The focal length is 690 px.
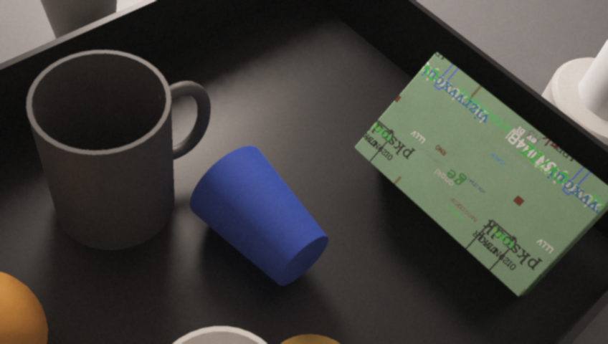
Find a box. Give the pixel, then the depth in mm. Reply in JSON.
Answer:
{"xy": [485, 174], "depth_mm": 486}

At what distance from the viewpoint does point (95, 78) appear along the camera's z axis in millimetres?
475

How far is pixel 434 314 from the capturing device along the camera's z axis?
19.82 inches

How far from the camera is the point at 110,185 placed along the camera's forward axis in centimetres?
43.7

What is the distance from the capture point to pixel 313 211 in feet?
1.78

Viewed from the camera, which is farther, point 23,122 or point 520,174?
point 23,122

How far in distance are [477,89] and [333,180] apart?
137 mm

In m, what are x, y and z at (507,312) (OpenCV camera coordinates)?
(0.150, 0.104, 0.512)

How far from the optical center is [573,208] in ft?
1.51

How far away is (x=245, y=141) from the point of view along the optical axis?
0.57 meters

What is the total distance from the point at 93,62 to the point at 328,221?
209mm

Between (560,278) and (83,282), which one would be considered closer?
(83,282)

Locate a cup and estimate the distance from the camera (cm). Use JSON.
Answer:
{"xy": [259, 215], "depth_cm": 46.5}

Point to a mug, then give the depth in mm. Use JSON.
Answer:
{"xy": [107, 118], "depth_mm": 511}

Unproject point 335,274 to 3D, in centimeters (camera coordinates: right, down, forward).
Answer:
(2.3, 7.6, 51.3)

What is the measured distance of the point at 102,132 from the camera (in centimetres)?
52.2

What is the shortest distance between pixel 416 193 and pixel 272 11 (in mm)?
268

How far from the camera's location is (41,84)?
0.44m

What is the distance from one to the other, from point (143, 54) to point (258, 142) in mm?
126
